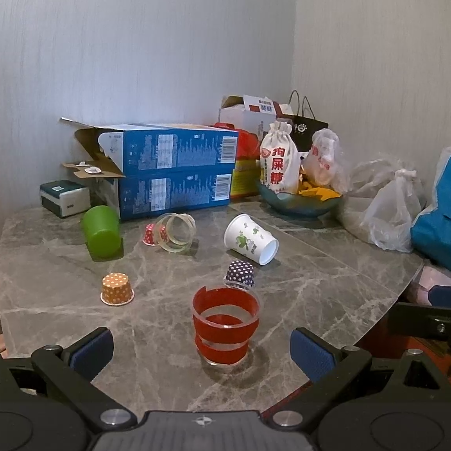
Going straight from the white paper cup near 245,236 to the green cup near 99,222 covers 24.9 centimetres.
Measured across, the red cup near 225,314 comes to 6.1 centimetres.
